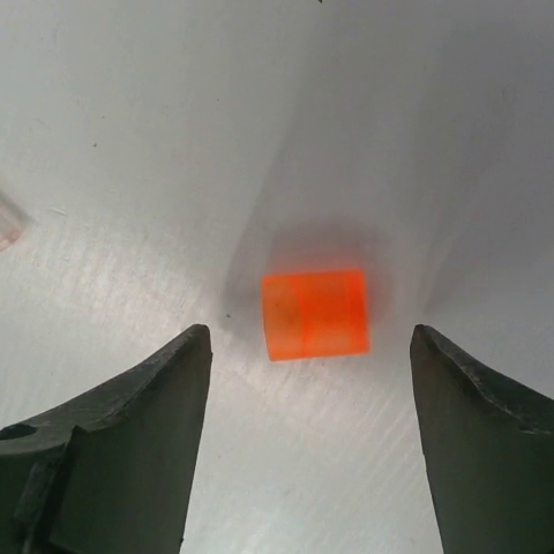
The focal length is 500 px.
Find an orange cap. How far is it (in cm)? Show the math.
Pixel: (314, 302)
Endpoints: (263, 318), (366, 312)
Span in pixels = √((366 - 263)² + (318 - 312)²) = 103 px
True span ≈ 3.0 cm
Depth = focal length × true span / span in pixels = 500 × 3.0 / 103 = 14.6 cm
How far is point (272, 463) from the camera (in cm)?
17.4
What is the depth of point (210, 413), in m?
0.083
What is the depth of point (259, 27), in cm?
13.5
